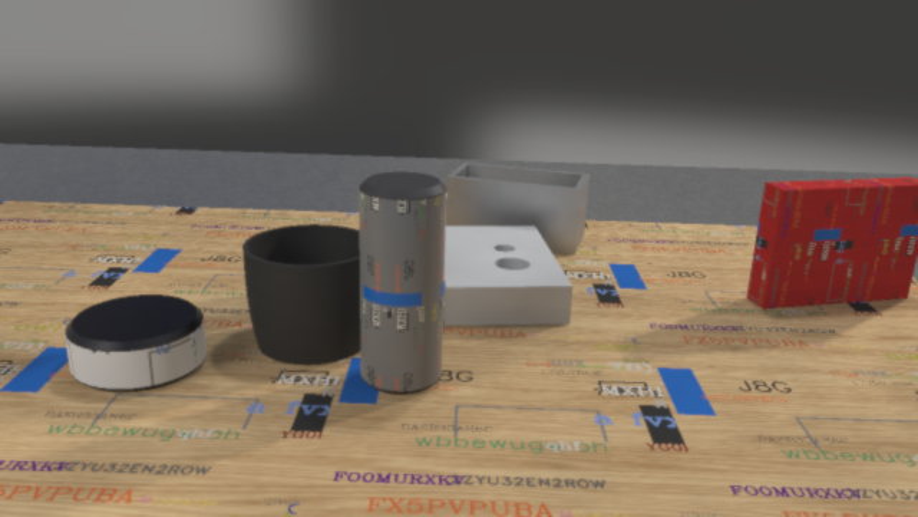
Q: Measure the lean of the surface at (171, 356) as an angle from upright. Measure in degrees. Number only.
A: 0
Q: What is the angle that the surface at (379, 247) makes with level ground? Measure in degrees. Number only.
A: 90
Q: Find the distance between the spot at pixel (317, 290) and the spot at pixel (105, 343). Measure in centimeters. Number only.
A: 13
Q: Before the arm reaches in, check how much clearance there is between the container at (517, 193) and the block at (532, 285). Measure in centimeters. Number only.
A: 2
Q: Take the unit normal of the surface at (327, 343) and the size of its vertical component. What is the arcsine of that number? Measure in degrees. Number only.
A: 9
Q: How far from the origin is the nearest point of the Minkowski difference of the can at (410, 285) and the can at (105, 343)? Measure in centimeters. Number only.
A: 11
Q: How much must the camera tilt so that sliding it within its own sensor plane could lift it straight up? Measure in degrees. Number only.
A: 20
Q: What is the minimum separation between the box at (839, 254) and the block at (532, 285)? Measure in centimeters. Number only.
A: 16
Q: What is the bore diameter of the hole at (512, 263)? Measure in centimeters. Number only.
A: 3
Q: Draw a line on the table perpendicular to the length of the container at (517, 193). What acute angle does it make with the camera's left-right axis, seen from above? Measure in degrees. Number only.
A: 75
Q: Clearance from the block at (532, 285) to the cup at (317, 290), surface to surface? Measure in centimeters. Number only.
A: 6
